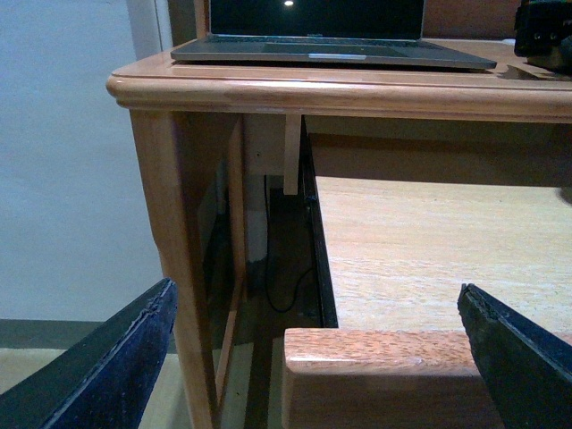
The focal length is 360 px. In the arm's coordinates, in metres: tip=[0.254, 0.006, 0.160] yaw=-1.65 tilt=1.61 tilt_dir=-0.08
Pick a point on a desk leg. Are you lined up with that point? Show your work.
Desk leg: at (181, 147)
Spot straight below the gripper: (304, 428)
Gap right in the image ≈ -0.101 m
Gap up in the image ≈ 0.236 m
Image right, in the arm's axes = (cos(yaw), sin(yaw)) = (cos(-1.65), sin(-1.65)) = (-0.079, -0.997)
Image up, in the arm's axes = (-sin(yaw), cos(yaw)) = (0.997, -0.079)
Move = gap right · image right + gap up · image up = -0.101 · (-0.079, -0.997) + 0.236 · (0.997, -0.079) = (0.243, 0.082) m
New position = tip + move = (0.254, 0.006) + (0.243, 0.082) = (0.497, 0.088) m
Distance to move = √(0.243² + 0.082²) = 0.256 m
Lined up (within 0.02 m)? 0.256 ≥ 0.02, so no
